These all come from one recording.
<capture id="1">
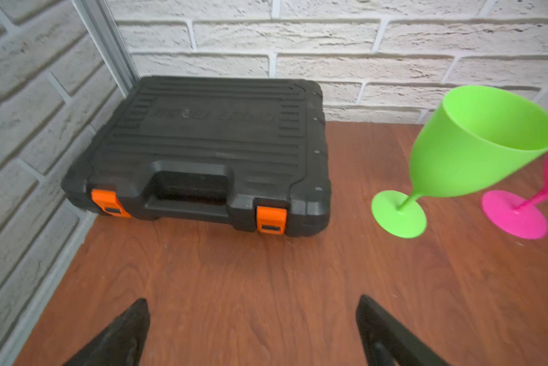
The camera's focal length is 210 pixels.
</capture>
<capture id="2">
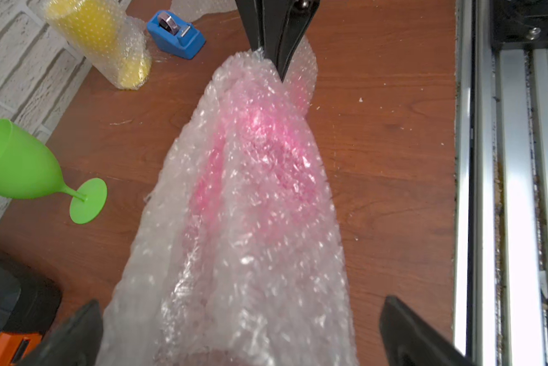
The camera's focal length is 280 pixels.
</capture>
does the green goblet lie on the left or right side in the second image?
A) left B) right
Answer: A
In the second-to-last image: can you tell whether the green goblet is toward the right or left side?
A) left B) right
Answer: B
